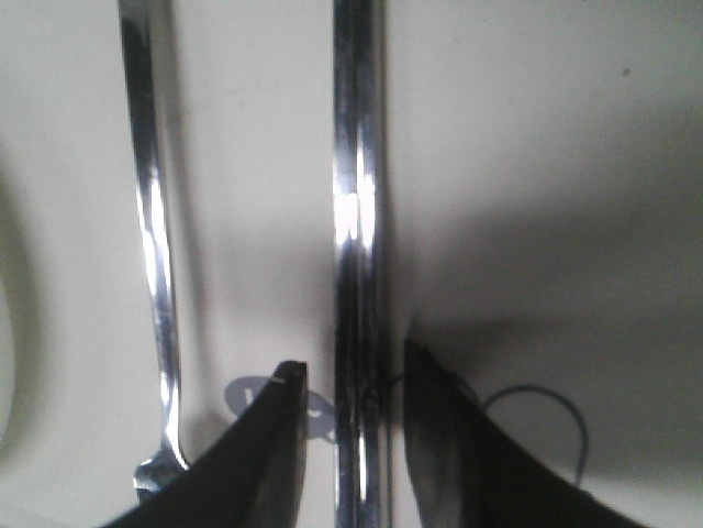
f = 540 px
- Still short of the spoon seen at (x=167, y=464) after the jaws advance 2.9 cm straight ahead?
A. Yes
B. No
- B
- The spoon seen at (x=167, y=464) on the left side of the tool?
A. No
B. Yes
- B
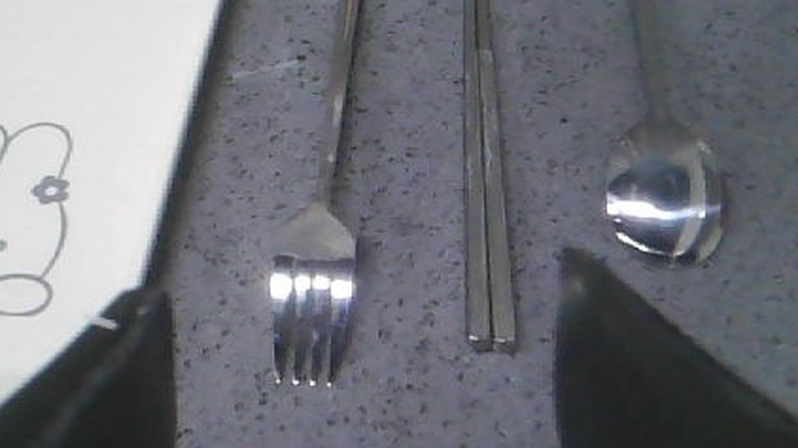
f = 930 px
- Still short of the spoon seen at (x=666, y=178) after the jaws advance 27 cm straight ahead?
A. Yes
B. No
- B
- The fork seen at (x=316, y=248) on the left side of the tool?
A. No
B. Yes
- B
